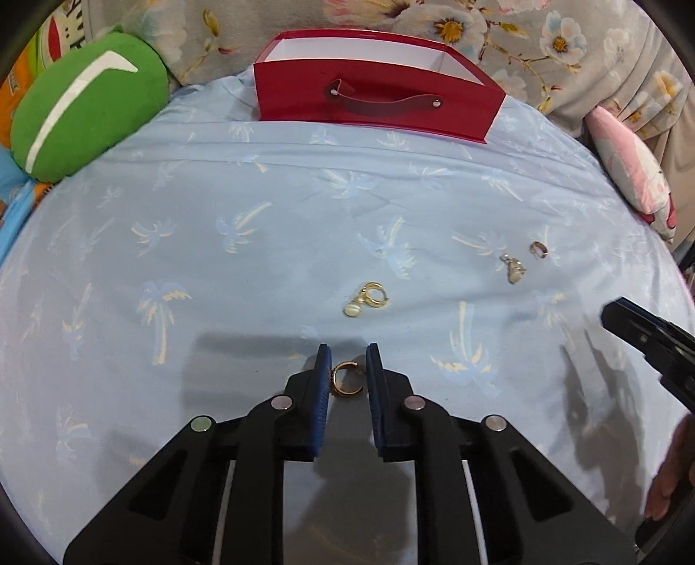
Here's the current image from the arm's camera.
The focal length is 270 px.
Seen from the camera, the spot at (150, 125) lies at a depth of 30.2cm.
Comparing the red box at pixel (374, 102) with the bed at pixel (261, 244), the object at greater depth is the red box.
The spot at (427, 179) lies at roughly 22.9cm from the camera.
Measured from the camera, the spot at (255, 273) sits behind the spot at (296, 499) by 6.7cm.
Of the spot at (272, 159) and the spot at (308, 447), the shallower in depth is the spot at (308, 447).
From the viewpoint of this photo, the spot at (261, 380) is 11.9cm away.
